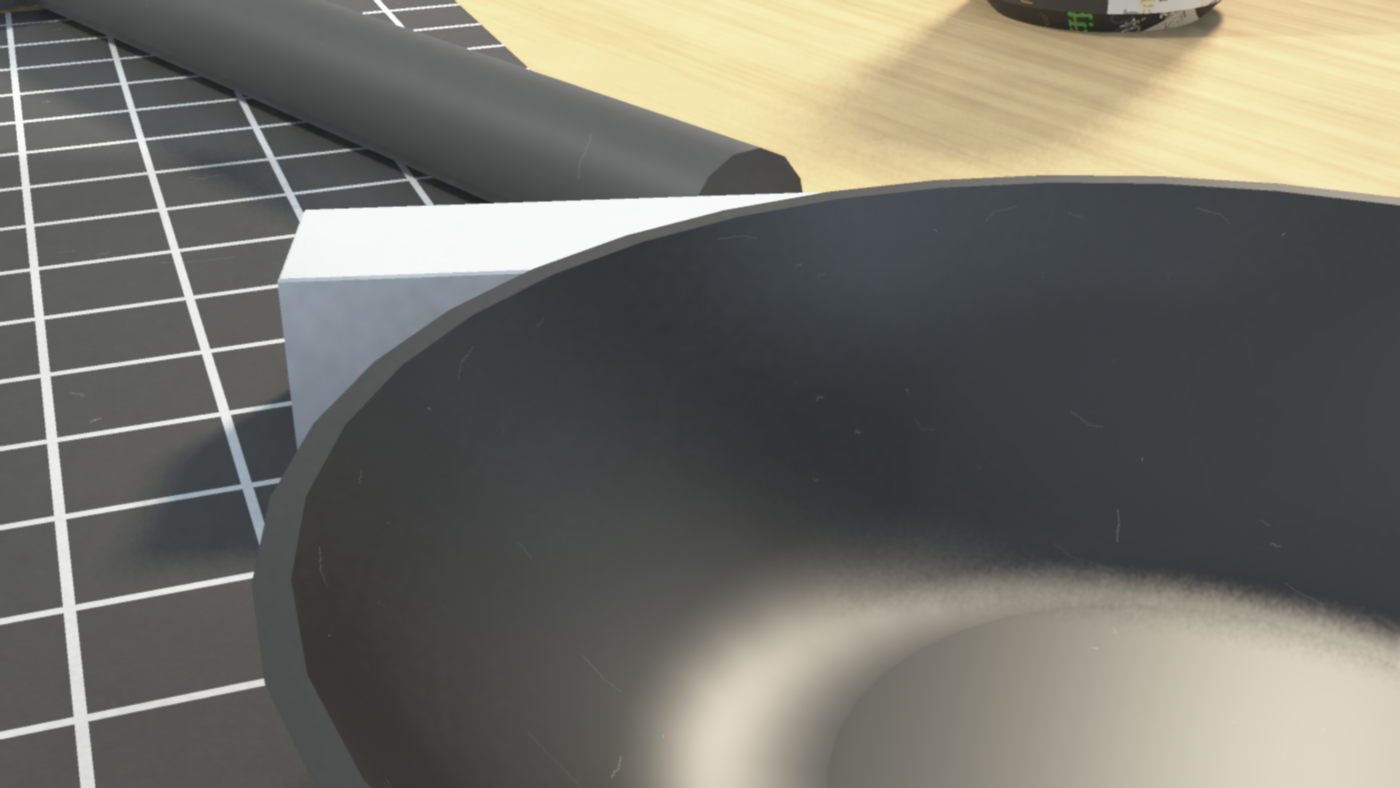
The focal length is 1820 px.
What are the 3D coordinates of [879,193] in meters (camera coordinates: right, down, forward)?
(0.022, -0.024, 0.223)

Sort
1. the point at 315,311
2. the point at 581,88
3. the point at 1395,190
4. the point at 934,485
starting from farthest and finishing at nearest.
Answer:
the point at 1395,190
the point at 581,88
the point at 315,311
the point at 934,485

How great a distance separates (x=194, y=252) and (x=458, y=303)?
0.315ft

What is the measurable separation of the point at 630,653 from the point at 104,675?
0.06m

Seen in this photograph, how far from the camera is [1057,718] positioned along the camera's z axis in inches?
7.10

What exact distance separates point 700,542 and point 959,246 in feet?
0.18

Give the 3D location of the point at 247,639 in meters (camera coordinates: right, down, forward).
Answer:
(-0.050, 0.027, 0.203)

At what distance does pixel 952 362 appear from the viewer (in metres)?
0.22

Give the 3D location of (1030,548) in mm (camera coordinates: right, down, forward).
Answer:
(38, 18, 209)

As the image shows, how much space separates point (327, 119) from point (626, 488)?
18.4 centimetres

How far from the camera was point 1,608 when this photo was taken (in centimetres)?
20.9

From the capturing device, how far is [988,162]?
1.175 feet

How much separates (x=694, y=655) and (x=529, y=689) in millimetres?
24

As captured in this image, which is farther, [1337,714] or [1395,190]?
[1395,190]

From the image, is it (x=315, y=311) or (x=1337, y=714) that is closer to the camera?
(x=1337, y=714)

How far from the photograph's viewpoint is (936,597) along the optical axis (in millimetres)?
201

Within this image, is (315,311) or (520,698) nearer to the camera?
(520,698)

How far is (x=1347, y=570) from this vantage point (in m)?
0.20

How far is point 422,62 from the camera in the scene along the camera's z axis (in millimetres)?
333

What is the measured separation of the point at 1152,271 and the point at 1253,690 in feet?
0.20

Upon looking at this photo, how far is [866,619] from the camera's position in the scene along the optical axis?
0.20 meters

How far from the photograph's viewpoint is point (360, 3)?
481 mm

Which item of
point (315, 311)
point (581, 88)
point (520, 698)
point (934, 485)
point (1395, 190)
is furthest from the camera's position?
point (1395, 190)
